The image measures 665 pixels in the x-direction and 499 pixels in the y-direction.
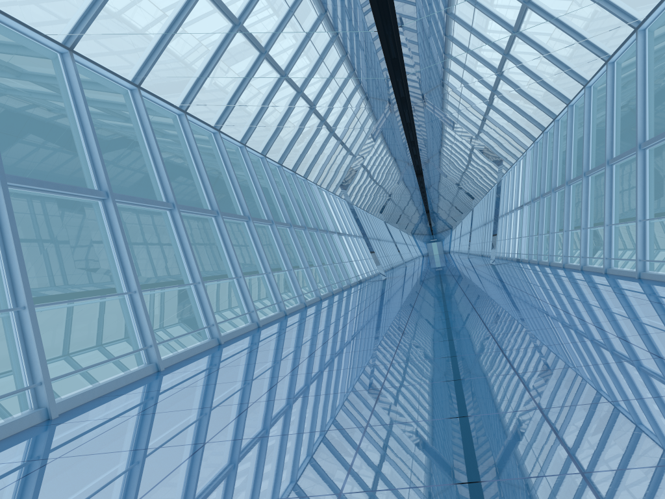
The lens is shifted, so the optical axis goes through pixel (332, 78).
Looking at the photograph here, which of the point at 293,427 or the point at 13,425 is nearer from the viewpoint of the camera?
the point at 293,427

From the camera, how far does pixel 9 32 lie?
48.2 m

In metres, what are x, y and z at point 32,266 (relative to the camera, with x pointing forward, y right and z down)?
(39.33, -21.44, 13.49)

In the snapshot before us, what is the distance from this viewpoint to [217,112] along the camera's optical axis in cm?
1176

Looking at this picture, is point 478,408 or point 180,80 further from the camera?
point 180,80

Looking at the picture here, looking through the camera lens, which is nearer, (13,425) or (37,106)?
(13,425)

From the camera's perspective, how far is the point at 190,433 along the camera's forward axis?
3.69 meters

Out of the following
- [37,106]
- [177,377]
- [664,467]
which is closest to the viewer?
[664,467]

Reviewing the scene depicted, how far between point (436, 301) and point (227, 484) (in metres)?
8.65

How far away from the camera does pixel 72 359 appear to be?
117 feet

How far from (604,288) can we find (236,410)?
6944mm

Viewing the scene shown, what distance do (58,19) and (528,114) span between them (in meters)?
12.7

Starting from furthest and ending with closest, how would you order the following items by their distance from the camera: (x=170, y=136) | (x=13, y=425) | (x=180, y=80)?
1. (x=170, y=136)
2. (x=180, y=80)
3. (x=13, y=425)

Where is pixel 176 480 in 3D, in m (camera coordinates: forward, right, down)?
(2.82, -0.80, 2.07)

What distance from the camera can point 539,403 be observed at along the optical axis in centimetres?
326

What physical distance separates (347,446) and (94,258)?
38.3 m

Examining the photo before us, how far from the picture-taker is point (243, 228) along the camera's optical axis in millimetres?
28591

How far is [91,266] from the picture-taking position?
119 ft

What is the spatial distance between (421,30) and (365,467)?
5.17m

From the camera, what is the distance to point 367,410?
143 inches

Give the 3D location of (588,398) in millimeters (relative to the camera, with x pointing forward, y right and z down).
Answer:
(3219, 1500, 1876)

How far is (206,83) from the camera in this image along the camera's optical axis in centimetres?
959

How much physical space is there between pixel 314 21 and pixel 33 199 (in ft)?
139
